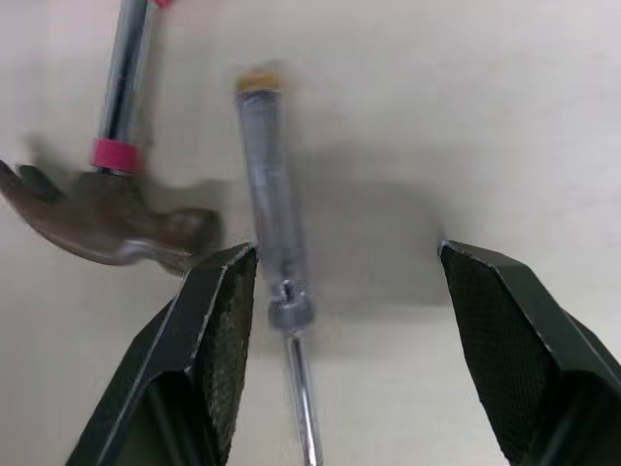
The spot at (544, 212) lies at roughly 9.7 centimetres from the camera.
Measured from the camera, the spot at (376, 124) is 10.3 centimetres away.
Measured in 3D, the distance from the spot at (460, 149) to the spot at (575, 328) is 5.3 centimetres.
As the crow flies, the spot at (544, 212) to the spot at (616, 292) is 2.6 centimetres.
